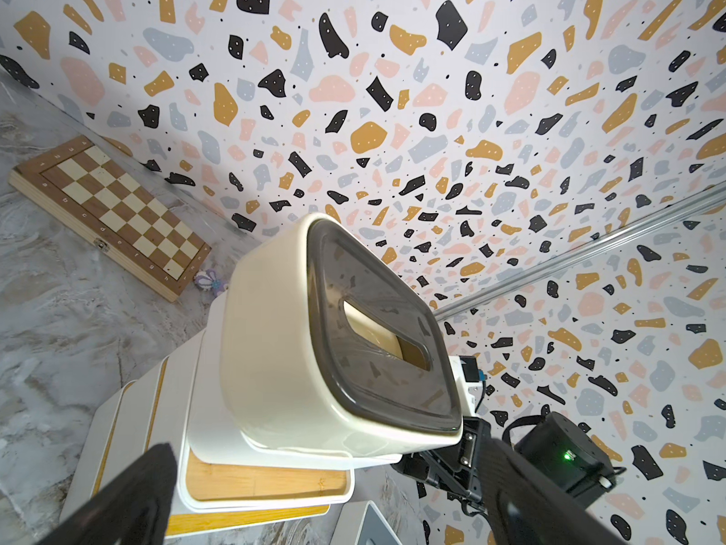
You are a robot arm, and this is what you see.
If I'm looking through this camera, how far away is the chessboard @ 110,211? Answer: around 16 inches
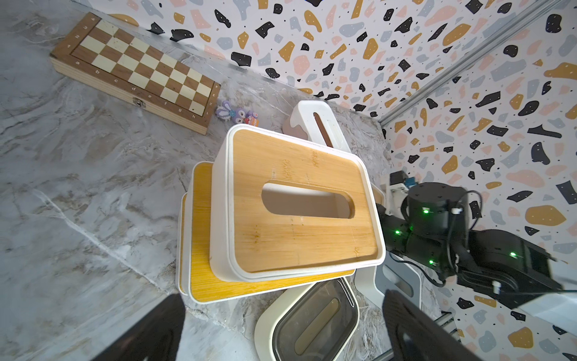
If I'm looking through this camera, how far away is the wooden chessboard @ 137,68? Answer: around 15 inches
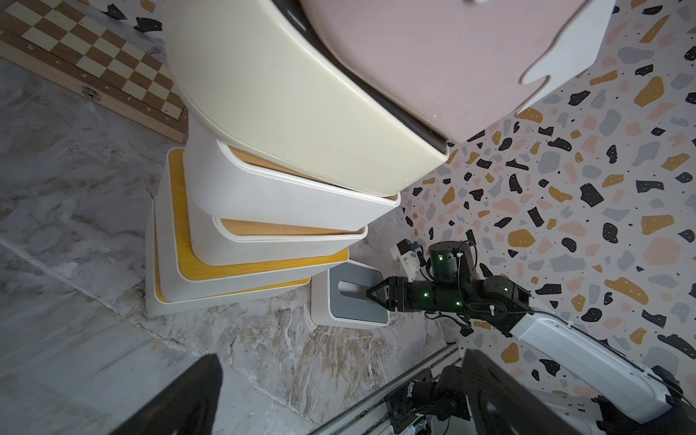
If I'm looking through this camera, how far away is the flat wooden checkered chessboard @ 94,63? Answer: around 14 inches
